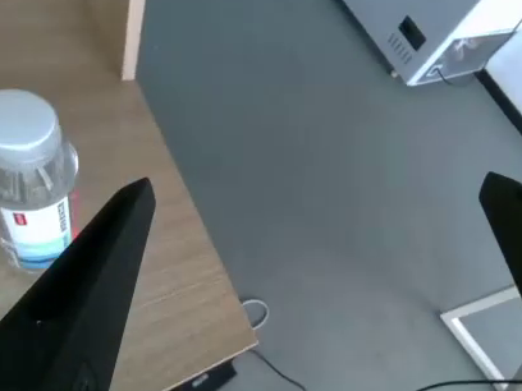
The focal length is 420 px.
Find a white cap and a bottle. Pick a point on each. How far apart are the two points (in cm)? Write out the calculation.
White cap: pixel (12, 116), depth: about 21.6 cm
Bottle: pixel (23, 161), depth: about 22.1 cm
Difference in the image plane: about 2.3 cm
Depth difference = 22.1 - 21.6 = 0.5 cm
Straight-line distance = sqrt(difference in the image plane^2 + depth difference^2) = sqrt(2.3^2 + 0.5^2) = 2.4 cm
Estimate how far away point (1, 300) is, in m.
0.355
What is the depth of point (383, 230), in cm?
163.5
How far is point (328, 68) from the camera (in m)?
1.893
